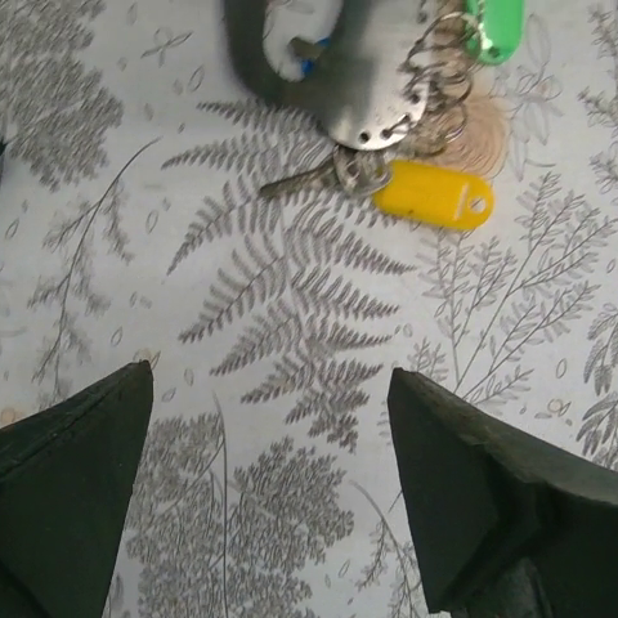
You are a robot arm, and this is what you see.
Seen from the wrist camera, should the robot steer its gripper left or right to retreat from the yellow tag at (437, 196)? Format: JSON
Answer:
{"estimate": "left"}
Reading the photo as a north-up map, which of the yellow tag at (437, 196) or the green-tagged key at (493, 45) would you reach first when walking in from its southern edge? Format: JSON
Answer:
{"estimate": "the yellow tag"}
